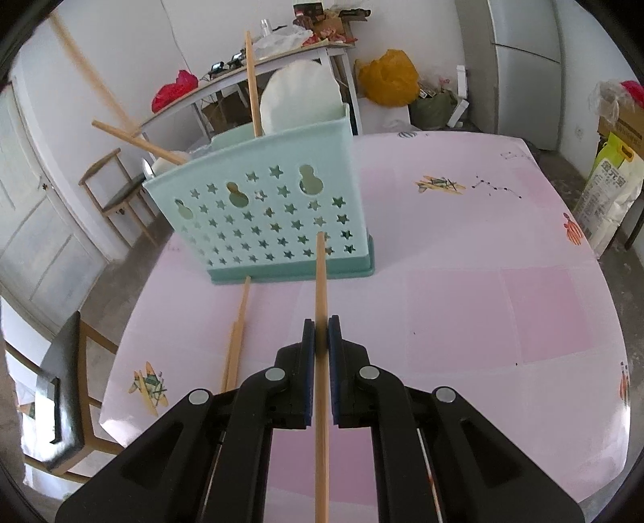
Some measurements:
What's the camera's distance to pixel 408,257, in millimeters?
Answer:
approx. 228 mm
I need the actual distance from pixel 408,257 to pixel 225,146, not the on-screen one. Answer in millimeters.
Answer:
approx. 205 mm
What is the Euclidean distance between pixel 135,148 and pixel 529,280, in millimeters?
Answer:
approx. 2196 mm
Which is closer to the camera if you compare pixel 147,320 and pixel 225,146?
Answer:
pixel 225,146
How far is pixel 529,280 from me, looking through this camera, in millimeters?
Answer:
approx. 170 mm
